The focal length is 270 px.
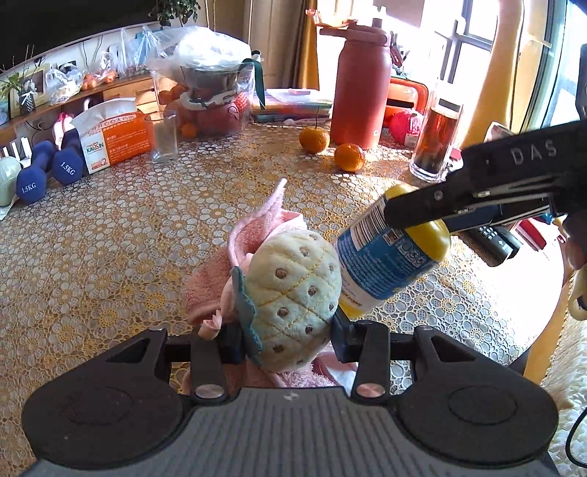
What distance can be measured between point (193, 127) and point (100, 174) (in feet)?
0.63

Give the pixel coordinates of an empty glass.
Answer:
[165, 136]

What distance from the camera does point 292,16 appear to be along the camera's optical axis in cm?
119.9

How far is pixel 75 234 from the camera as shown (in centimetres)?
26.5

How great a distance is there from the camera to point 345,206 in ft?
1.13

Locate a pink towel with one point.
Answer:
(257, 235)

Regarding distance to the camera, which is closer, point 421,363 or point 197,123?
point 421,363

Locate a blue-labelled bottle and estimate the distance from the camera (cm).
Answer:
(382, 257), 15.5 cm

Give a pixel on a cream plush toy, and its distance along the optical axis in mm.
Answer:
(294, 294), 105 mm

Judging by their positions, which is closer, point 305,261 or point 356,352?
point 356,352

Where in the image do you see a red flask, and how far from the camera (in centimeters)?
(361, 84), 40.9 centimeters

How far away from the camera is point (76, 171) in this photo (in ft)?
1.11

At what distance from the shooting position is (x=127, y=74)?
46.21 inches

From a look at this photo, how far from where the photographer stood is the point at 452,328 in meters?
0.22

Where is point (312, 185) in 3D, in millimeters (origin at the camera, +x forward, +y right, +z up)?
(375, 30, 83)

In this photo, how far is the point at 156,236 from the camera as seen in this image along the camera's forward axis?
0.28m

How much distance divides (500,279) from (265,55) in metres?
1.71

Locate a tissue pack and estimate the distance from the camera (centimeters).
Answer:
[114, 136], 35.8 centimeters

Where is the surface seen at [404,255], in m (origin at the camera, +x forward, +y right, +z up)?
(0.150, 0.066, -0.006)

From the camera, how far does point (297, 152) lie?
45.1 cm

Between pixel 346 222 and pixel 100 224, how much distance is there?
0.30m

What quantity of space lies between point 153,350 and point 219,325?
0.03m

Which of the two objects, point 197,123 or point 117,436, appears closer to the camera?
point 117,436
